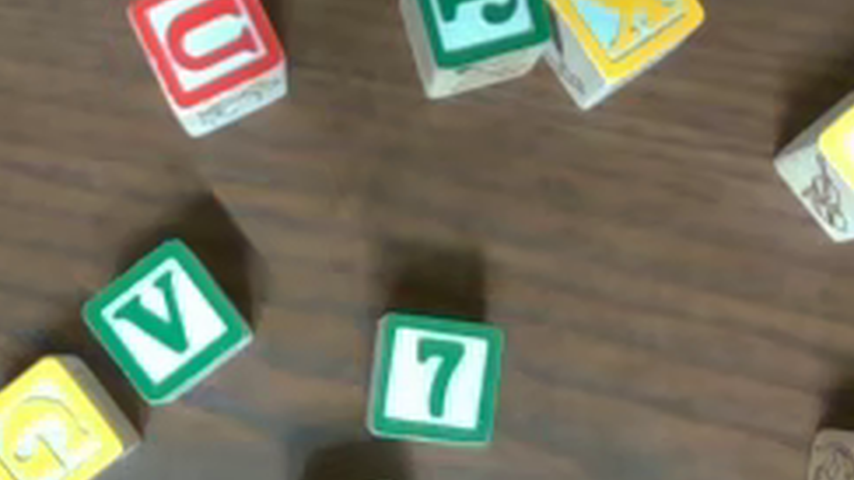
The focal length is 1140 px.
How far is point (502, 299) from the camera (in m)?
0.311
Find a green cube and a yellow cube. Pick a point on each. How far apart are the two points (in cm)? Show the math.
Green cube: at (166, 324), depth ≈ 27.9 cm
Yellow cube: at (50, 432), depth ≈ 28.0 cm
Difference in the image plane ≈ 3.9 cm
Depth difference = 28.0 − 27.9 = 0.1 cm
Distance = √(difference in the image plane² + depth difference²) = √(3.9² + 0.1²) = 3.9 cm
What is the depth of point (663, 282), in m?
0.311
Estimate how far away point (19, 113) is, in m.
0.308
